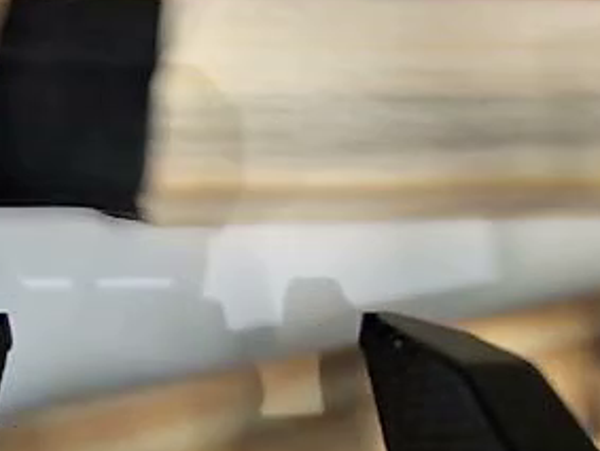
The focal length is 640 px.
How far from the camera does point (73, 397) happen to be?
110mm

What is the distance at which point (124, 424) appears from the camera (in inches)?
3.89

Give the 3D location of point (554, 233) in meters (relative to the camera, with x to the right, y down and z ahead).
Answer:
(0.052, 0.002, 0.145)

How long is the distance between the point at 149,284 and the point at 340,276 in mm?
38

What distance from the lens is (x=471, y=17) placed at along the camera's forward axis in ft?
0.448

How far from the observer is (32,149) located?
106mm

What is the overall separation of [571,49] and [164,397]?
10.2 centimetres

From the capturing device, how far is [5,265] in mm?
115

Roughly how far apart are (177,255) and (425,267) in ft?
0.166

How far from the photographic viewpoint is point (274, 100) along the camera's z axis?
4.70 inches

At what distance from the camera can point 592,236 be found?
147 millimetres

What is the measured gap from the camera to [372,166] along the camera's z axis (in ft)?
0.390

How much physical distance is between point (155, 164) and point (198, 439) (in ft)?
0.153

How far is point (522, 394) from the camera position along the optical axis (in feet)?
0.230

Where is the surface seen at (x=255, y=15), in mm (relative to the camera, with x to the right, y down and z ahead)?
(-9, -39, 126)

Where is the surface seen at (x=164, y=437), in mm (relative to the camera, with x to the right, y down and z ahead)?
(-22, 34, 99)

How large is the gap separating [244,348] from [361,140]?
4.4 centimetres

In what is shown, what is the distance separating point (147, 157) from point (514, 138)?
2.65 inches
